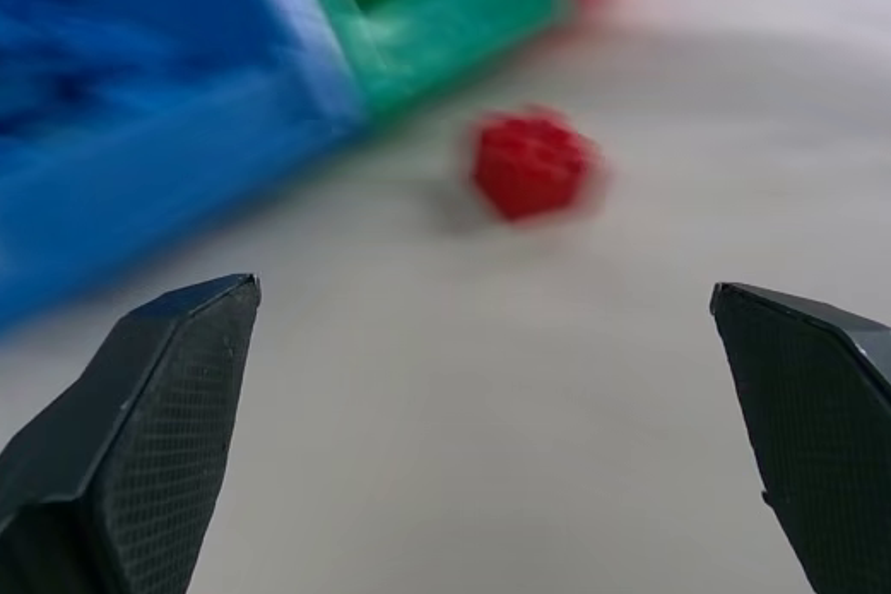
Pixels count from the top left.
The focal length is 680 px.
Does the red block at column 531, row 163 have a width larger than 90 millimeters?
No

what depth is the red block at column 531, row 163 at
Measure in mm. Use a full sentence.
From where the picture was taken, the red block at column 531, row 163 is about 203 millimeters away.

